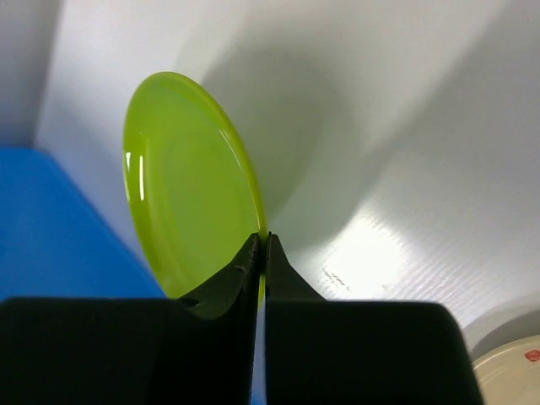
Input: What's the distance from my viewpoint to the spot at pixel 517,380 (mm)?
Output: About 163 mm.
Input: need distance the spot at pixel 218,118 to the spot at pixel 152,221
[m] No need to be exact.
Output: Close to 0.12 m.
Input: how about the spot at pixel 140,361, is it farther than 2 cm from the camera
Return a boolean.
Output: True
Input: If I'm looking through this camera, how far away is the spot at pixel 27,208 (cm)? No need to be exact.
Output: About 29 cm.
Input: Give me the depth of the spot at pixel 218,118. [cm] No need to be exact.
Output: The depth is 14 cm.
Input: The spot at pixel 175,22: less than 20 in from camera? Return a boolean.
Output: True
